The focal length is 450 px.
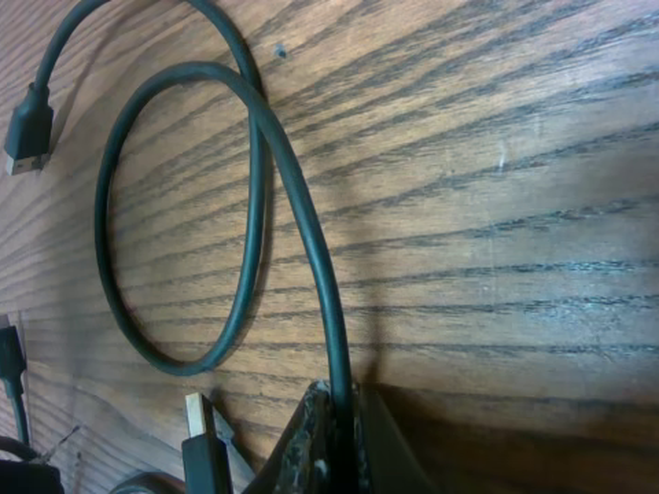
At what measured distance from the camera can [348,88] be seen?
9.9 cm

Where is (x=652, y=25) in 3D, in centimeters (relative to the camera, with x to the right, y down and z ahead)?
(4.8, -3.3, 6.3)

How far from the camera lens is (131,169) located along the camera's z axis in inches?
6.25

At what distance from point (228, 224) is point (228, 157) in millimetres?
19

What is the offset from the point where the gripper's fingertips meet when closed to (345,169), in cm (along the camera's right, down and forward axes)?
(-0.2, -5.2, 0.5)

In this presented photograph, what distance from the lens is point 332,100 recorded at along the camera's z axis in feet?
0.334

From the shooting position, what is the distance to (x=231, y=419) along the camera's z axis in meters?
0.129

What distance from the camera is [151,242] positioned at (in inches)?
5.99

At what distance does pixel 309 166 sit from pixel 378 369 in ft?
0.163

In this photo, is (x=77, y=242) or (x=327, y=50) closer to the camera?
(x=327, y=50)

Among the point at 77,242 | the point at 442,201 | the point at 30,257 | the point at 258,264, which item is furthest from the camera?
the point at 30,257

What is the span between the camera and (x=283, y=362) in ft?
0.377

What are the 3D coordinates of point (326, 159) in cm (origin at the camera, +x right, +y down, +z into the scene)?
(-0.1, -2.0, 10.4)

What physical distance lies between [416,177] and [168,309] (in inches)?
3.83

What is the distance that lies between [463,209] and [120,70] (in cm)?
13.9

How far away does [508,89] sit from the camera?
7.7cm

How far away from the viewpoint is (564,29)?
0.071 m

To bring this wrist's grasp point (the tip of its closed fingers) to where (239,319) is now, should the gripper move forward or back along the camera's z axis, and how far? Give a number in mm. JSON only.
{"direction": "forward", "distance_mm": 26}

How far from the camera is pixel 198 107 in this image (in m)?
0.134

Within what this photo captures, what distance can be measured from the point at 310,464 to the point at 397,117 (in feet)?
0.217

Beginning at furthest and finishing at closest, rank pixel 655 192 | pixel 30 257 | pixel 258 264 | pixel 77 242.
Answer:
pixel 30 257
pixel 77 242
pixel 258 264
pixel 655 192

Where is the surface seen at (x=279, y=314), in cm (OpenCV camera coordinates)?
(-1.3, 1.7, 11.5)

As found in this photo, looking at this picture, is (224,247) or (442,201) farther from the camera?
(224,247)

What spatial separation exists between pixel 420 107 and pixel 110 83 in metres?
0.130

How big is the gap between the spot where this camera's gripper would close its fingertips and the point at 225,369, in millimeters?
49

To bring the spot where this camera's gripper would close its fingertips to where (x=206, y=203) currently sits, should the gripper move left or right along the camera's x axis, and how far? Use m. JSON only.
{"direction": "left", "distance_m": 0.041}

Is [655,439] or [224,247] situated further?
[224,247]
